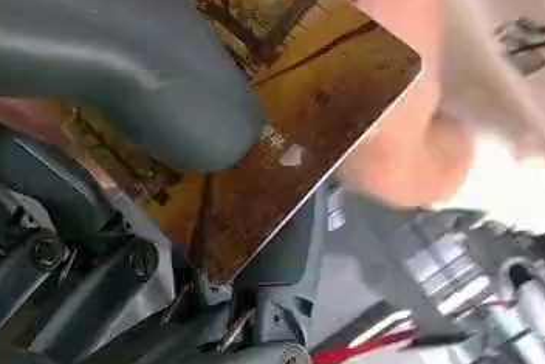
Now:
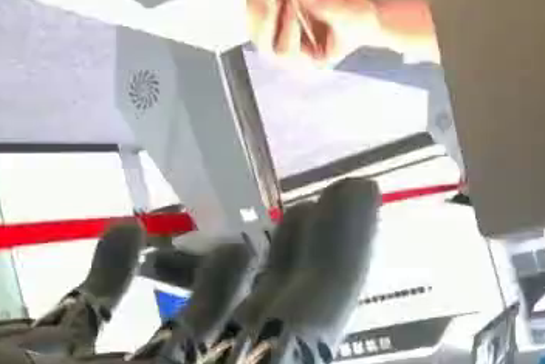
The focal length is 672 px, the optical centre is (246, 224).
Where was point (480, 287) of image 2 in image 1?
out of view
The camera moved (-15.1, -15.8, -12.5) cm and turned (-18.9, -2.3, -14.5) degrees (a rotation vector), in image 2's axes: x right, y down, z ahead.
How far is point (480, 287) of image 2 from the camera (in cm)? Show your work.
Match in image 1: out of view, so can't triangulate
Estimated depth: about 624.1 cm
